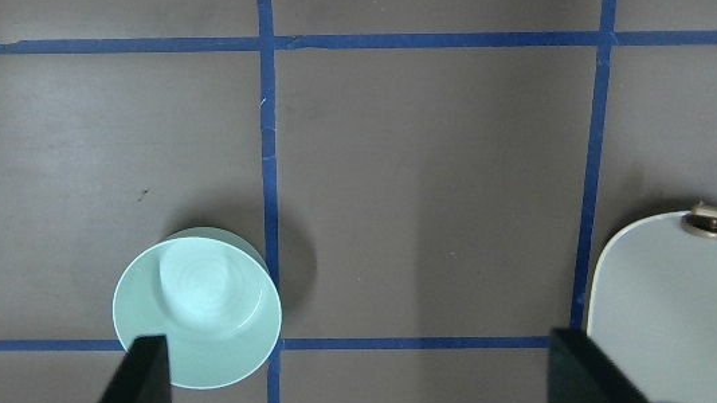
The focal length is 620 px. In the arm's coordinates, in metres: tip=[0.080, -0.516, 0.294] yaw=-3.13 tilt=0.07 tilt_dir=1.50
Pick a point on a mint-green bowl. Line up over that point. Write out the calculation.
Mint-green bowl: at (200, 288)
Going straight down, the gripper lands at: (330, 130)
Error right in the picture ~ -0.104 m
Error up in the picture ~ -0.126 m
Picture right, in the arm's axes = (cos(yaw), sin(yaw)) = (cos(-3.13), sin(-3.13)) = (-1.000, -0.012)
Picture up, in the arm's axes = (-sin(yaw), cos(yaw)) = (0.012, -1.000)
Move = error right * picture right + error up * picture up = -0.104 * (-1.000, -0.012) + (-0.126) * (0.012, -1.000) = (0.102, 0.127) m
New position = tip + move = (0.080, -0.516) + (0.102, 0.127) = (0.182, -0.389) m
Length of the move = sqrt(0.102**2 + 0.127**2) = 0.163 m
Lined up already (within 0.02 m)? 0.163 >= 0.02, so no
